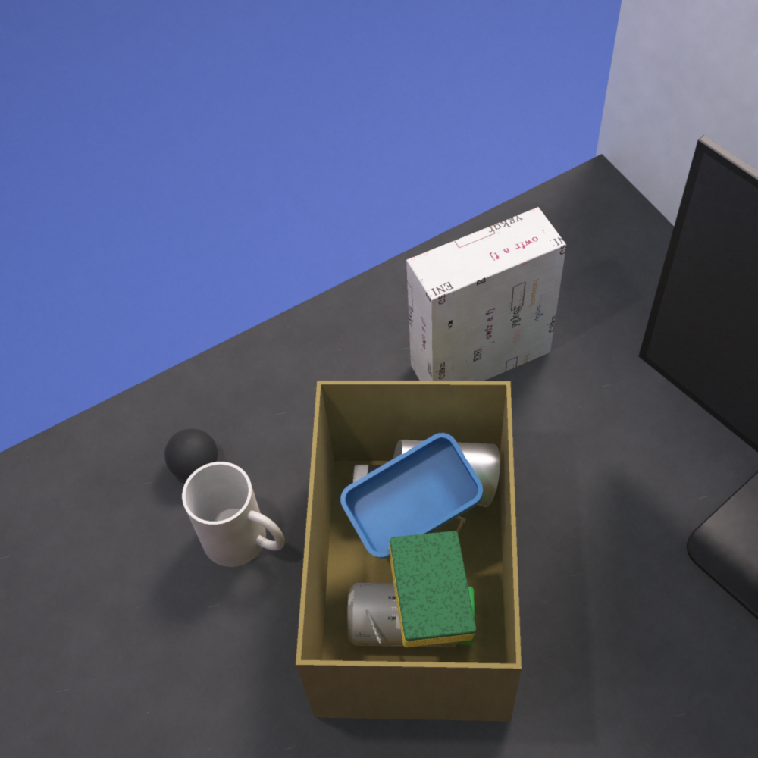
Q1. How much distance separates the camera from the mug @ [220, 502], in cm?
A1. 122.1 cm.

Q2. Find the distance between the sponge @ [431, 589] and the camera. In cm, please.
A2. 104.5 cm.

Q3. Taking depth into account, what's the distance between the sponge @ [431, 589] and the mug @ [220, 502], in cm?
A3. 29.5 cm.

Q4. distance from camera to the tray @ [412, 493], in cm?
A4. 111.2 cm.

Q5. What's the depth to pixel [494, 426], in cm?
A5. 118.8 cm.

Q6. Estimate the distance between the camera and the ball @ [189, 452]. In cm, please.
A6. 122.0 cm.

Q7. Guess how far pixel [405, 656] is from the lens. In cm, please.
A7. 113.8 cm.

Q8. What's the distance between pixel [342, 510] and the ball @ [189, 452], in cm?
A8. 18.5 cm.

